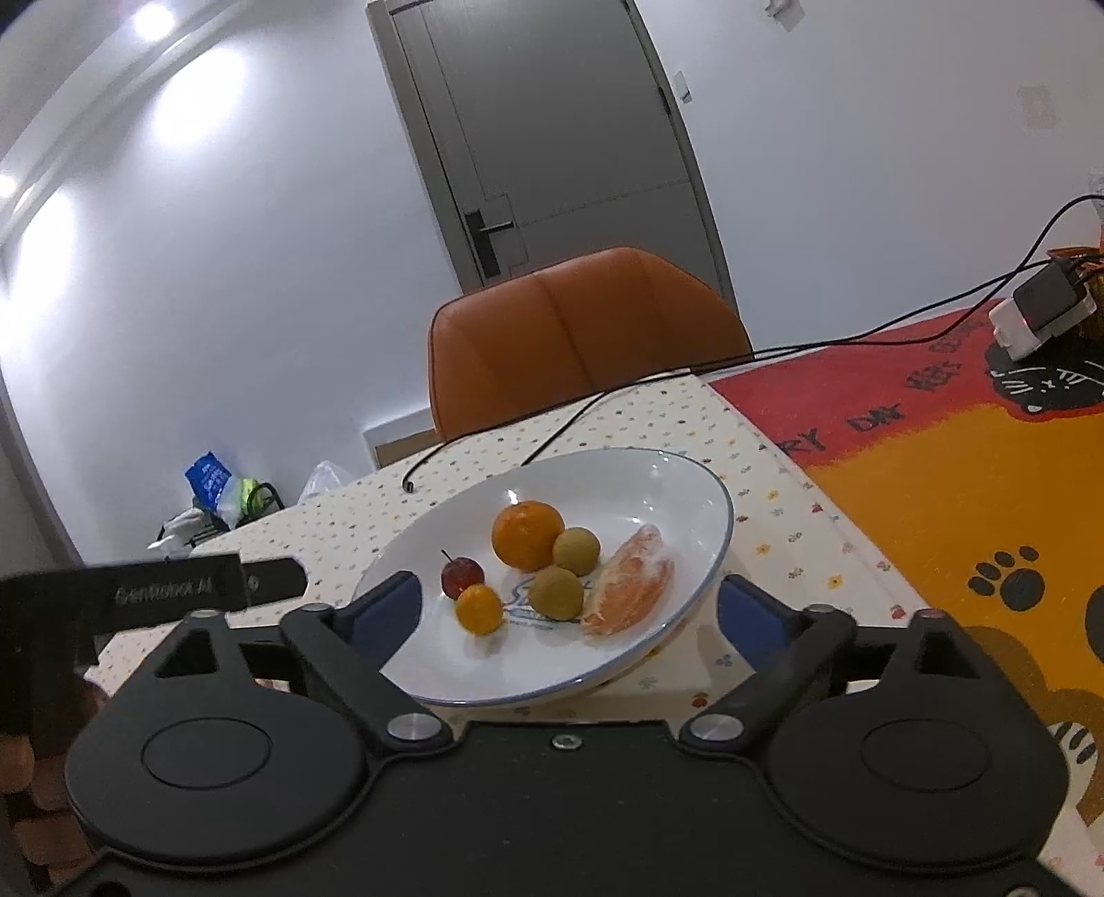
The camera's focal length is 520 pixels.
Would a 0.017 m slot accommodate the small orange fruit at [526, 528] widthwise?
No
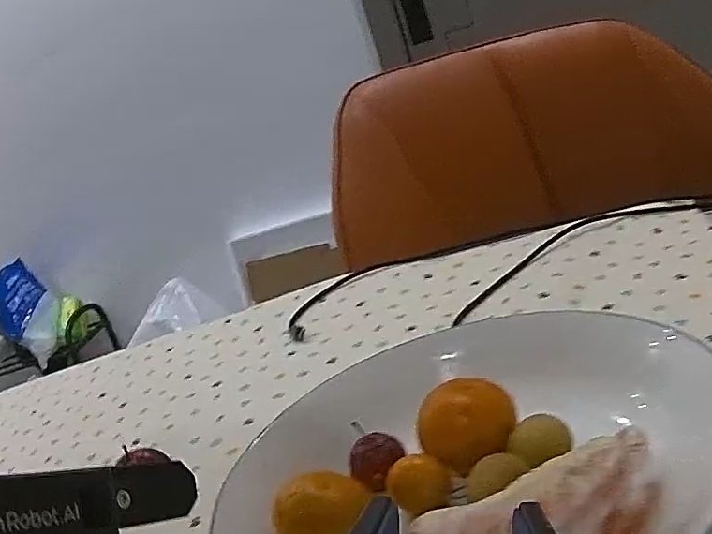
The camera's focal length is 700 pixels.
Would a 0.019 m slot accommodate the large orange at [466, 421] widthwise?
No
